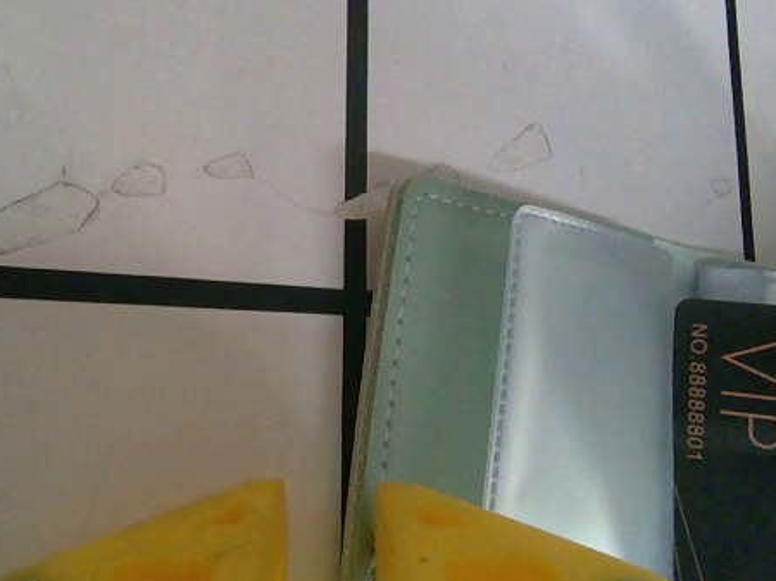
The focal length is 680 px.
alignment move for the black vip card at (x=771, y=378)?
3.0in to the right, then 0.1in up.
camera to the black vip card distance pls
4.5in.
